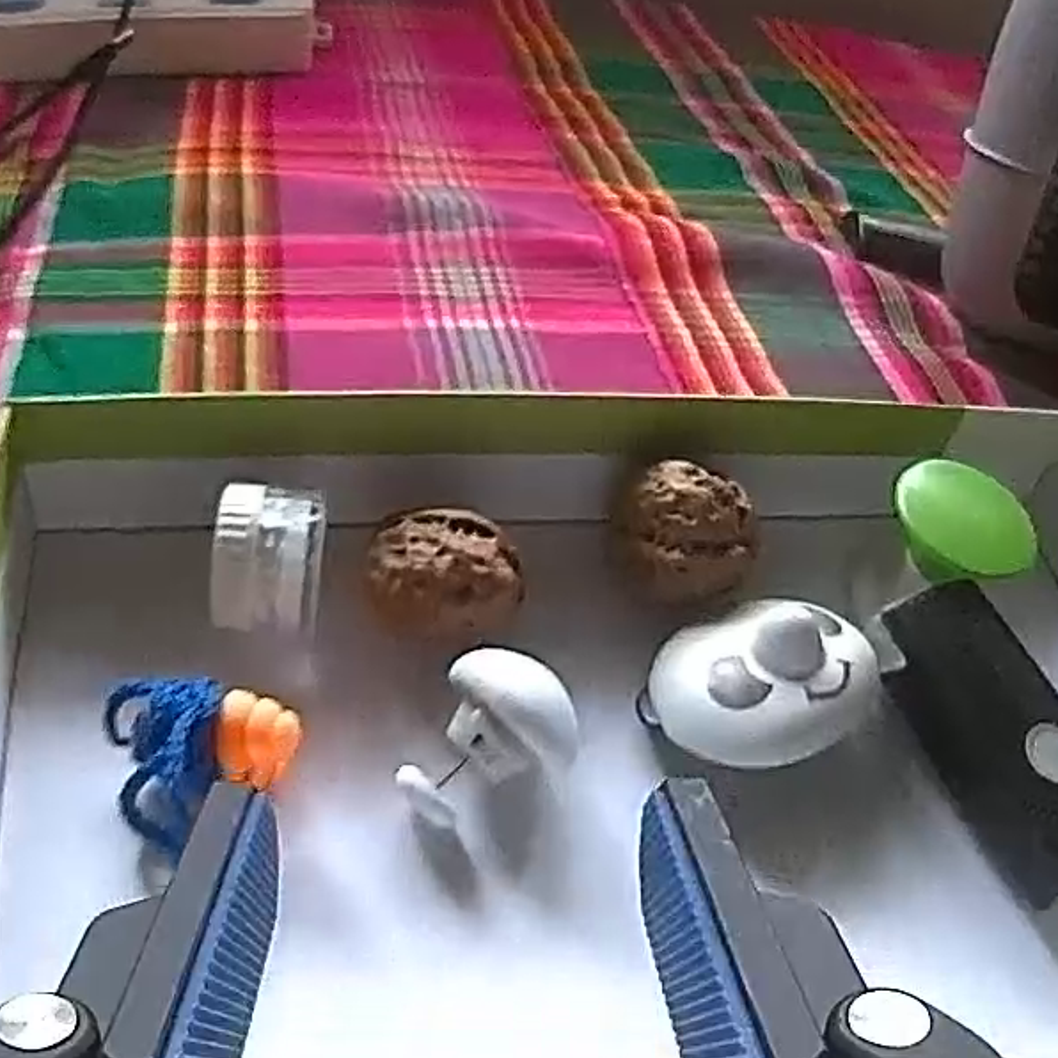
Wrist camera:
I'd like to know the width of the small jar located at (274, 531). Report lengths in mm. 19 mm
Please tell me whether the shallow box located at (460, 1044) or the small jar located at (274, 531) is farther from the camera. the small jar
